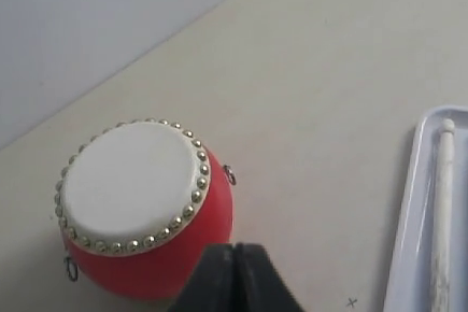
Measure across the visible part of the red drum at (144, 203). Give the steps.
True size ≈ 13.5 cm
Endpoints: (80, 269), (202, 144)
Size in the image = sqrt((202 - 80)^2 + (269 - 144)^2) = 175 px
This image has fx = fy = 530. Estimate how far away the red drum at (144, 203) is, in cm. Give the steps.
Distance = focal length * true size / size in the image = 530 * 13.5 / 175 = 40.9 cm
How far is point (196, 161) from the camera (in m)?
0.411
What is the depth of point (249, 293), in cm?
9.3
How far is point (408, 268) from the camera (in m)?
0.433
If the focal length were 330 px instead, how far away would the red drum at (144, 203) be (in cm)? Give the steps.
Distance = focal length * true size / size in the image = 330 * 13.5 / 175 = 25.5 cm
